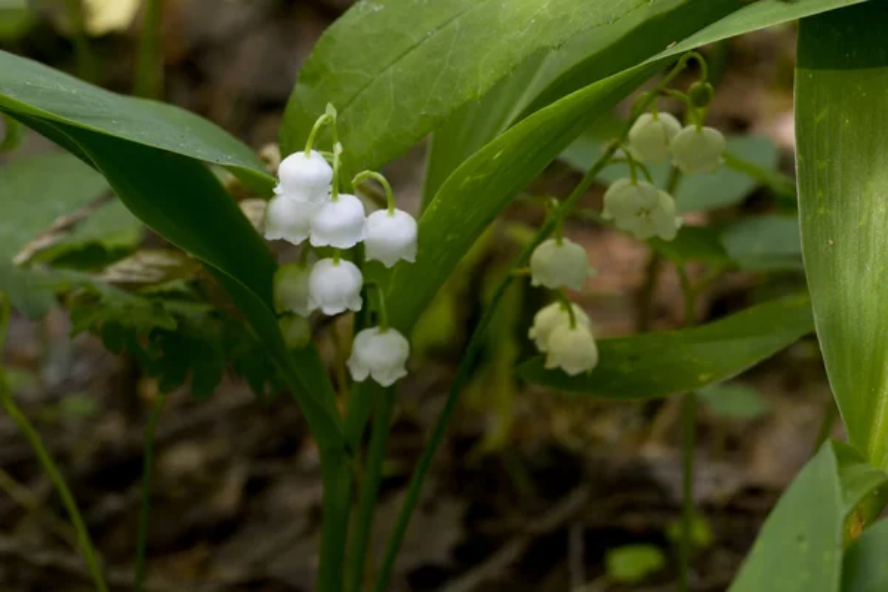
Give me the range from the camera to the cluster of white flowers at (335, 274). Give it in cm. Leave out the unit.
18.5
Not the length, the width: how wide is the cluster of white flowers at (335, 274)? Give it in cm. Leave out the unit.
2.0
What's the end-to-end length of the cluster of white flowers at (335, 274)? Give it in cm. Leave out the unit.
3.6
What is the depth value of the white bell-shaped flower at (379, 355)? Give it in cm. Leave out the unit.
19.3
